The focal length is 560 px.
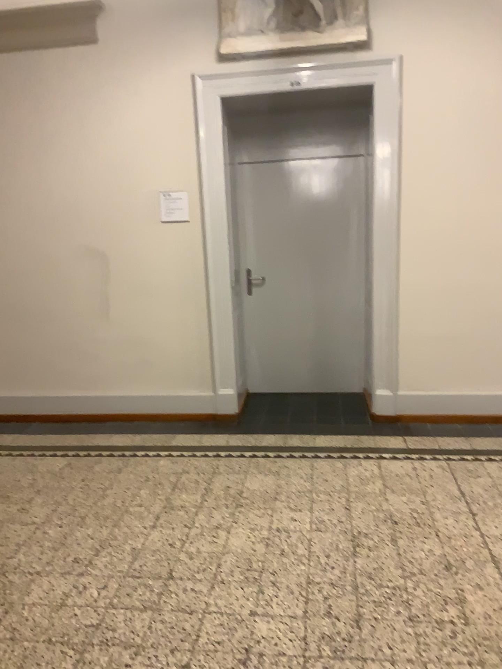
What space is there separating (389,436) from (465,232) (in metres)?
1.50

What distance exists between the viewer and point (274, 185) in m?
4.55

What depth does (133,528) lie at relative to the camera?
9.23ft

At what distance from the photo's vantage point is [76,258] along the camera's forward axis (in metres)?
4.24

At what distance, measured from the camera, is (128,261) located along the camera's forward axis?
4188 millimetres

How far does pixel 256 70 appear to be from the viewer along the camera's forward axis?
3744mm

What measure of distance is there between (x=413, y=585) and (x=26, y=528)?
1919 mm

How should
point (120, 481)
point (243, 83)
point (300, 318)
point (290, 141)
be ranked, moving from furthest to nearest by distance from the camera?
1. point (300, 318)
2. point (290, 141)
3. point (243, 83)
4. point (120, 481)

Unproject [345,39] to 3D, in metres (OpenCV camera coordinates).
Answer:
(0.61, -1.85, 3.58)

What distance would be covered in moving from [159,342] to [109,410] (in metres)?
0.70

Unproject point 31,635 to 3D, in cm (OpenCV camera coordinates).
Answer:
(-83, 118, 212)

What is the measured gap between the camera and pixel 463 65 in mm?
3619

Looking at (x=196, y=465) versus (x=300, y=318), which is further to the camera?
(x=300, y=318)

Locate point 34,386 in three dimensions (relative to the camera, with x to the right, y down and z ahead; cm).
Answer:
(-174, 48, 450)

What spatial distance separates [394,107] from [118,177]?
2.00 meters

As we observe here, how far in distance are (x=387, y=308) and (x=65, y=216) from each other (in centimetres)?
248

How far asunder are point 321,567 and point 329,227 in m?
2.86

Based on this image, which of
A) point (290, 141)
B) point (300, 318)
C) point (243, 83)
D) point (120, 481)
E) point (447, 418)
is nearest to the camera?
point (120, 481)

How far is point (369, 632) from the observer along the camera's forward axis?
80.9 inches

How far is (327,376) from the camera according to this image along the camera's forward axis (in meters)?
4.84

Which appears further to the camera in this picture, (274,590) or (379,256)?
(379,256)

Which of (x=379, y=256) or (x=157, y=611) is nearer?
(x=157, y=611)

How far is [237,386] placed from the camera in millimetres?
4355
